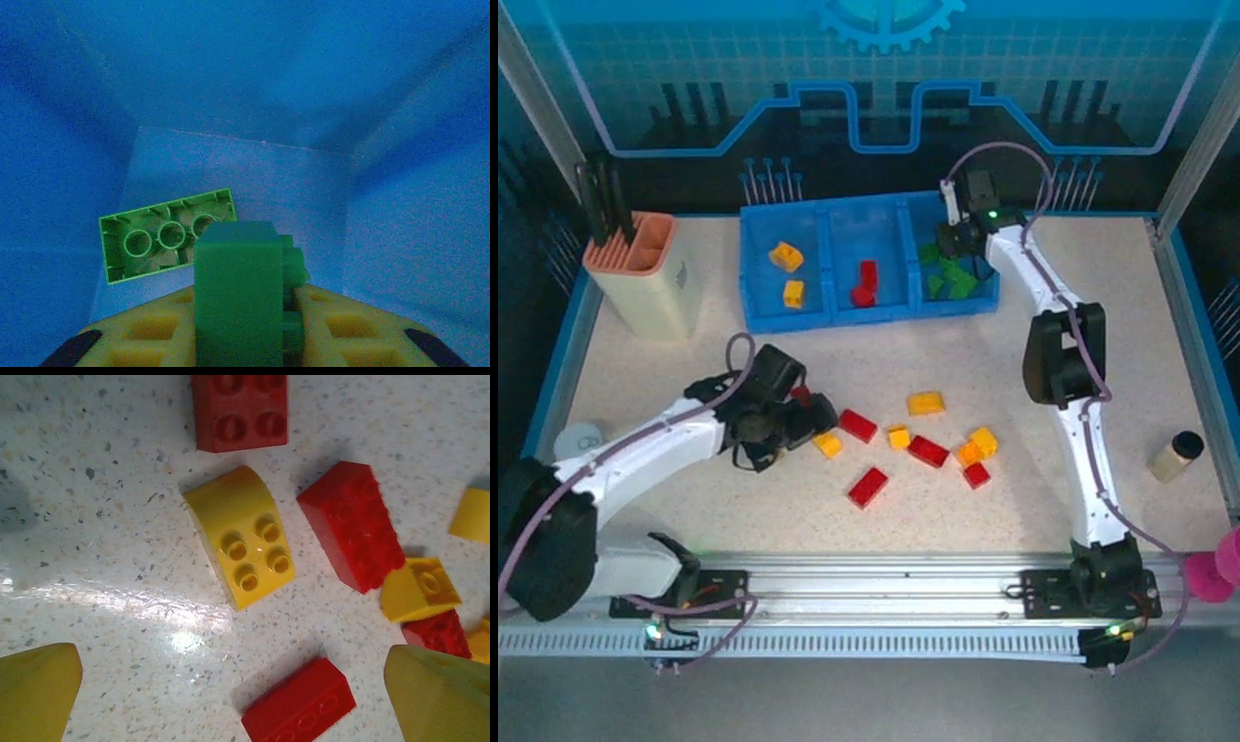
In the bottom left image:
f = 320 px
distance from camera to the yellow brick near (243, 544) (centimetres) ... 12.8
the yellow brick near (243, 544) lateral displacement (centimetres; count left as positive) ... -0.5
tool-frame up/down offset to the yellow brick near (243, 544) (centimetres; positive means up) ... 1.4
